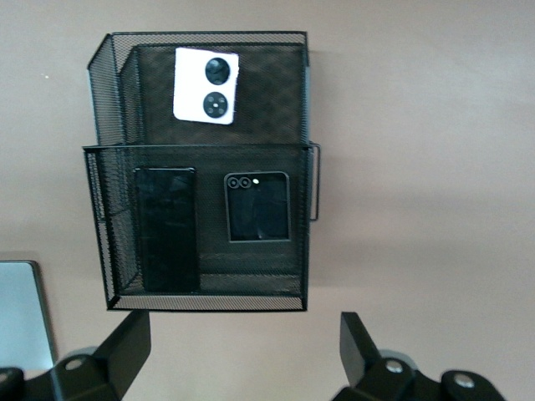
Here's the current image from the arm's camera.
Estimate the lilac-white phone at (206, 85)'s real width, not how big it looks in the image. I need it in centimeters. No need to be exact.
7 centimeters
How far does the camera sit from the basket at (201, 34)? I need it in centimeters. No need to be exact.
45 centimeters
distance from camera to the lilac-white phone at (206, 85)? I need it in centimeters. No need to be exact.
40 centimeters
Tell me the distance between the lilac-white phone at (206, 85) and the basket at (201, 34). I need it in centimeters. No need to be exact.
11 centimeters
